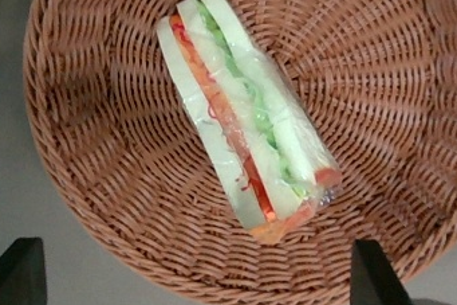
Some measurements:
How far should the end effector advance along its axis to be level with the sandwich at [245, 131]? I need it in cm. 9.7 cm more.
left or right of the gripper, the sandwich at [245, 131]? For the sandwich at [245, 131], it's right.
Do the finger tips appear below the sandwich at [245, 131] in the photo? Yes.
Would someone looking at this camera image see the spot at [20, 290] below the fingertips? Yes.
